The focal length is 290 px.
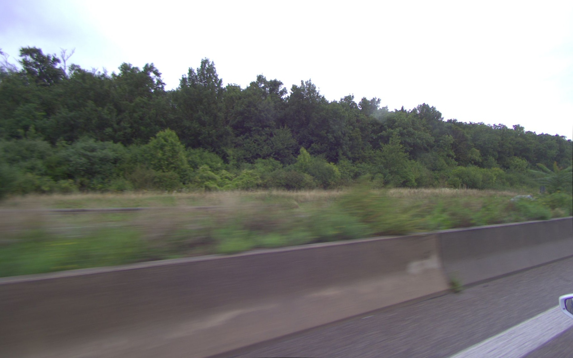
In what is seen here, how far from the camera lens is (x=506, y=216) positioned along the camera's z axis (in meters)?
5.94

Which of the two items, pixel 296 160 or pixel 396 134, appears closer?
pixel 296 160

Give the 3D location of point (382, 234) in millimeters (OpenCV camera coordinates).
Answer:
(1315, 710, 4113)

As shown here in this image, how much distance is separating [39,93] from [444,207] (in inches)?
1870

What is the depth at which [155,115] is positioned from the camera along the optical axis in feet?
127

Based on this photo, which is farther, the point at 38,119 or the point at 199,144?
the point at 199,144

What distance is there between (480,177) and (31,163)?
65.7m

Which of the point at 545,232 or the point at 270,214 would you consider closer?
the point at 270,214

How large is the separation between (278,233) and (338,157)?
150ft

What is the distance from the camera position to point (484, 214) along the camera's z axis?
20.5ft

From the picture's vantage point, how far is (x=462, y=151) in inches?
2908

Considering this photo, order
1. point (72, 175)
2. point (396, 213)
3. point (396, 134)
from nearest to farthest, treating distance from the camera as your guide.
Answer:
1. point (396, 213)
2. point (72, 175)
3. point (396, 134)

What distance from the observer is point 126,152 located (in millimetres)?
30111

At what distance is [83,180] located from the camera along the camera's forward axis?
1037 inches

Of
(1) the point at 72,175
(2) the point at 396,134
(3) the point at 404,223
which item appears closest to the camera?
(3) the point at 404,223

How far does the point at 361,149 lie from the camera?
52.4 metres

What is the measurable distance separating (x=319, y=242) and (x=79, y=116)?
37869 millimetres

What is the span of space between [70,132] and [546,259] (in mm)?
39916

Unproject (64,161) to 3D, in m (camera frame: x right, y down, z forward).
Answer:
(-20.05, -1.65, 26.28)

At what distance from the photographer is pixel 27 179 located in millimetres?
22905

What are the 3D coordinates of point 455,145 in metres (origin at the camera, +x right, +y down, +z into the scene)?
(41.30, -8.52, 72.55)

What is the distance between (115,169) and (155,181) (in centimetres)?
460

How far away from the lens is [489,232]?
5164 mm
